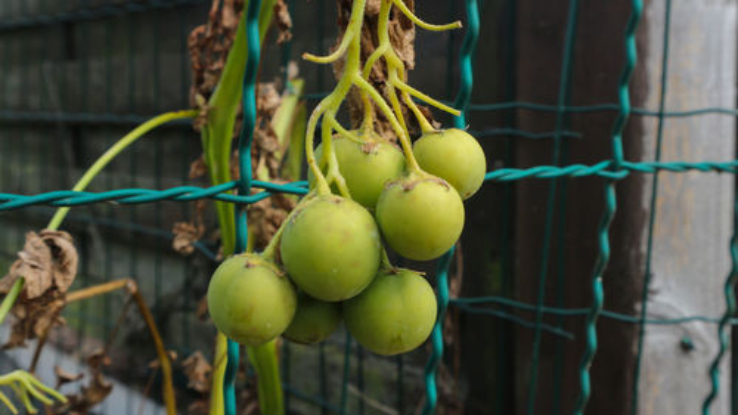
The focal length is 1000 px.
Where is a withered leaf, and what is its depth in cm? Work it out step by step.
Location: (61, 257)
Endpoints: (55, 231), (68, 288)
Size in the image = √((68 − 55)² + (288 − 231)²) = 58 px
Real size ≈ 1.9 cm
Distance from the camera = focal length × real size / size in the image = 1000 × 1.9 / 58 = 32.8 cm
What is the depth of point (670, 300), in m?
0.46
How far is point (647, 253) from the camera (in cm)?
45.6
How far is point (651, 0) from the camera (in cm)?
44.2
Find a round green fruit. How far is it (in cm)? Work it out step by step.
Location: (331, 248)
Endpoints: (323, 197), (338, 300)
Size in the image = √((338 − 323)² + (300 − 197)²) = 104 px
Real size ≈ 2.4 cm
Distance from the camera = focal length × real size / size in the image = 1000 × 2.4 / 104 = 23.1 cm
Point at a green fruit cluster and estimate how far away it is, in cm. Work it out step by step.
Location: (353, 250)
Endpoints: (238, 341), (480, 149)
Size in the image = √((480 − 238)² + (341 − 149)²) = 309 px
Real size ≈ 7.2 cm
Distance from the camera = focal length × real size / size in the image = 1000 × 7.2 / 309 = 23.3 cm
